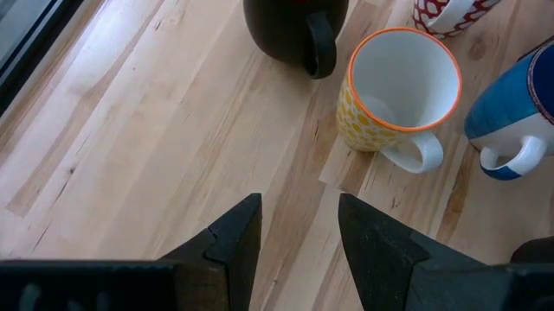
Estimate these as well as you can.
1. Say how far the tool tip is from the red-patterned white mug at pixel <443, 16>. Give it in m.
about 0.259m
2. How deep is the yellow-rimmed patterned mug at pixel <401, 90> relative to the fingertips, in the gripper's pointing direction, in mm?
about 182mm
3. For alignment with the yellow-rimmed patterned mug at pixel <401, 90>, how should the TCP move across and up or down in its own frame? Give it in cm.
10.8cm right / 2.5cm up
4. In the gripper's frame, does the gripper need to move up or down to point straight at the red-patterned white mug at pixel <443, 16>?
up
